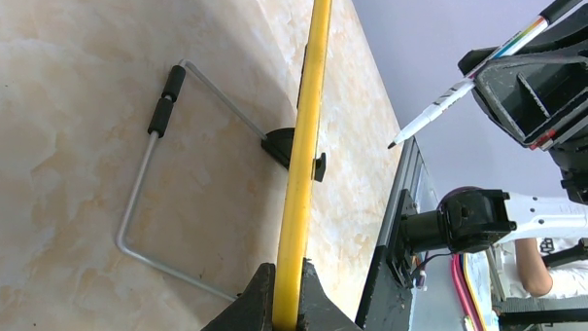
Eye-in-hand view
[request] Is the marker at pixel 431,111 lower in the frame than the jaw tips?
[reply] No.
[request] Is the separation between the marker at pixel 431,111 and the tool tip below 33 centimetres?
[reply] Yes.
